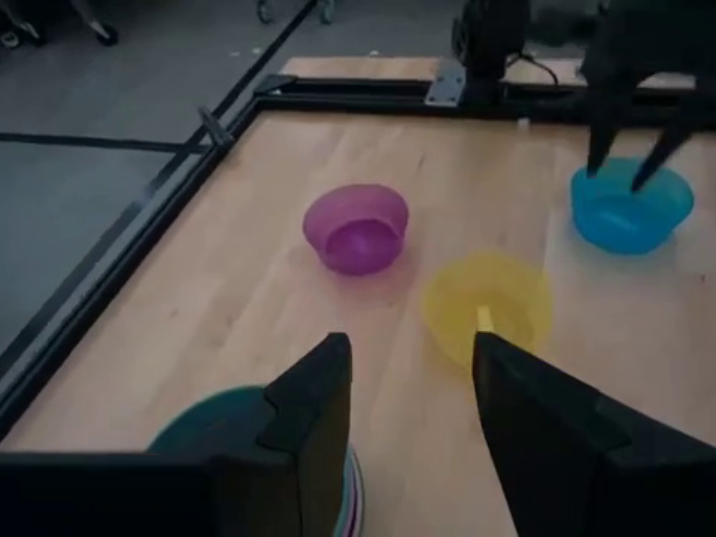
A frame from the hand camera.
L/R offset to the yellow bowl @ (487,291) from the tips? Spell it out. -> right by eleven centimetres
what is distance of the yellow bowl to the camera
Spell it out. -> fifty centimetres
